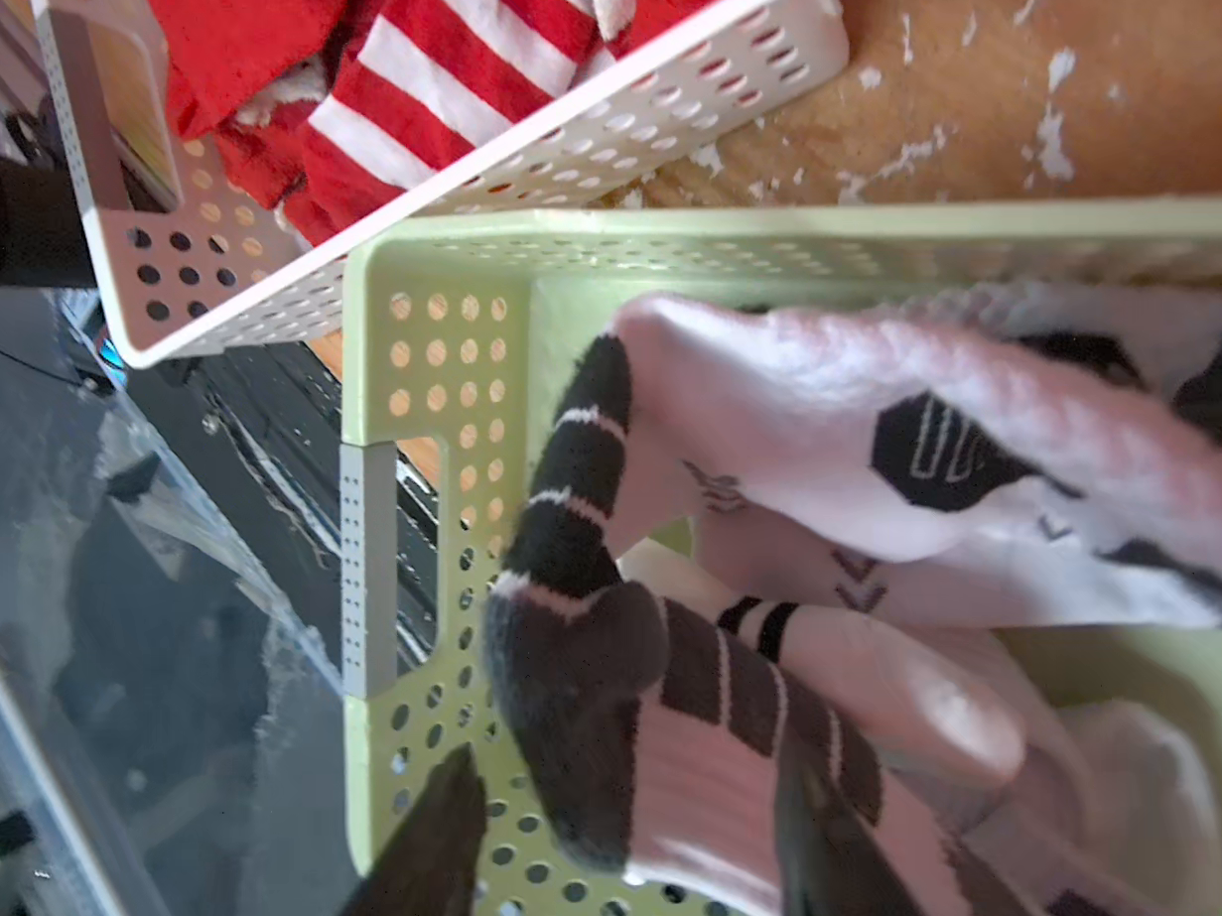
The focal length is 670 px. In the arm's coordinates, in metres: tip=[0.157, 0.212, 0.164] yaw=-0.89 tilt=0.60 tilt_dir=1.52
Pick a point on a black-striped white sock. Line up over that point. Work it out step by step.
Black-striped white sock: pixel (584, 678)
Spot straight below the gripper: (743, 644)
Offset right in the picture ≈ -0.014 m
Offset up in the picture ≈ 0.008 m (as if seen from straight overhead; perspective puts the point's pixel below the landing spot)
Picture right, in the arm's axes = (cos(yaw), sin(yaw)) = (cos(-0.89), sin(-0.89)) = (0.629, -0.777)
Picture up, in the arm's axes = (-sin(yaw), cos(yaw)) = (0.777, 0.629)
Move = offset right · picture right + offset up · picture up = -0.014 · (0.629, -0.777) + 0.008 · (0.777, 0.629) = (-0.003, 0.016) m
Goal = tip + move = (0.157, 0.212) + (-0.003, 0.016) = (0.154, 0.228) m
Length of the move = √((-0.003)² + 0.016²) = 0.016 m
Lined up to begin with (within 0.02 m)? 0.016 < 0.02, so yes
